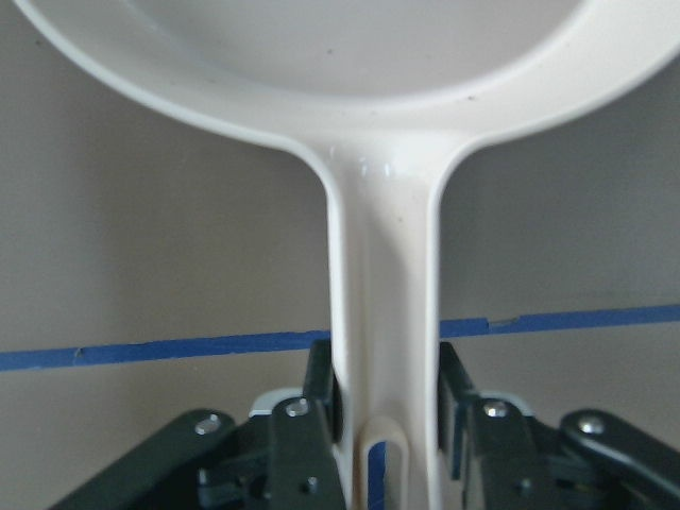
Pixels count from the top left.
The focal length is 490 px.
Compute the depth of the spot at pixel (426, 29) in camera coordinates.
approx. 18.9 cm

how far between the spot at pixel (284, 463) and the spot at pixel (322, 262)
approx. 13.9 cm

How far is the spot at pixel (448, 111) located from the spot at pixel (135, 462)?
approx. 14.3 cm

